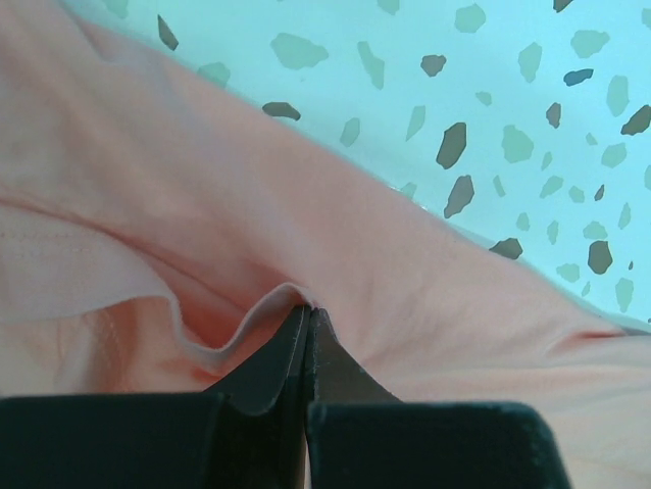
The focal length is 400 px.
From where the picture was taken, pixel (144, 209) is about 13.9cm away.
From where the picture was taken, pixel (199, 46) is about 13.6cm away.
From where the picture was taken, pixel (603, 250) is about 20.8cm away.
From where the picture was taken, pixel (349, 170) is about 15.8cm away.
